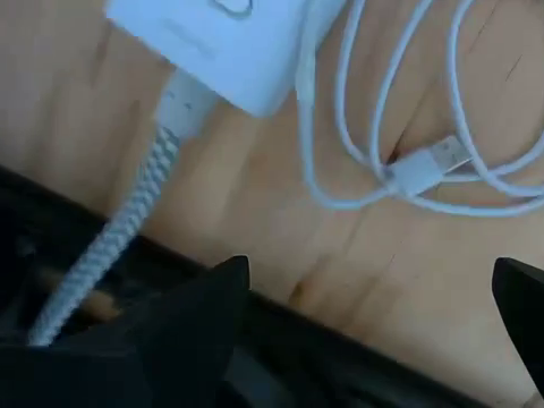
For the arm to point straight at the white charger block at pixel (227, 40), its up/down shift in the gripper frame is 6.5 centimeters up.
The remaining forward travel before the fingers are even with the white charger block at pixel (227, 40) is 1.7 centimeters.
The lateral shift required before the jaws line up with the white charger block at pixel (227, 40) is 3.9 centimeters to the left.
